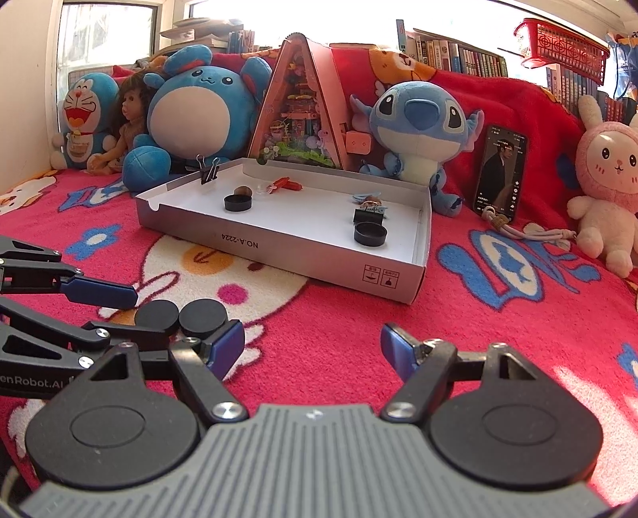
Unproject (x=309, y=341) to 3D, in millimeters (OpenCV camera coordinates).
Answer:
(-4, 56, 184)

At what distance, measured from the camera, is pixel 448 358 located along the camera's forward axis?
7.9 centimetres

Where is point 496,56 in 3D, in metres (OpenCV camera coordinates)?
(0.349, -0.381, 0.398)

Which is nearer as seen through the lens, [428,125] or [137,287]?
[137,287]

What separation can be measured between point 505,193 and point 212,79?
0.518m

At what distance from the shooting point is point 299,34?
0.345 meters

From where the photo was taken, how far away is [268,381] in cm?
15.6

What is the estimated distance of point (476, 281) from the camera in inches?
9.86

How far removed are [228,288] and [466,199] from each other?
40.6 cm

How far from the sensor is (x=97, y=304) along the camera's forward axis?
158 mm

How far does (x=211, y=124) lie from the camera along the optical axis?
0.423 meters

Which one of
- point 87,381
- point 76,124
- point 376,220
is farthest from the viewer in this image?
point 76,124

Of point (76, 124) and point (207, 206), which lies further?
point (76, 124)

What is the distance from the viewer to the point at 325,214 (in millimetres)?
356

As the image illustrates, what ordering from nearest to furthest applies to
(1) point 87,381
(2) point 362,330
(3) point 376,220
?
1. (1) point 87,381
2. (2) point 362,330
3. (3) point 376,220

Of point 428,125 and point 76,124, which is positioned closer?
point 428,125

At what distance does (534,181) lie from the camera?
398 millimetres

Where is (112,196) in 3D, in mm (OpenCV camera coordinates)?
(-313, -89, 375)

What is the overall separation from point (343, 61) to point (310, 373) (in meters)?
0.511

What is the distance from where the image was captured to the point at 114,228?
293 mm

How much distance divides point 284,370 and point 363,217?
0.211 metres

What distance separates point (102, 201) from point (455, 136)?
0.528 m

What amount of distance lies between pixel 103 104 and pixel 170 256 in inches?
20.36
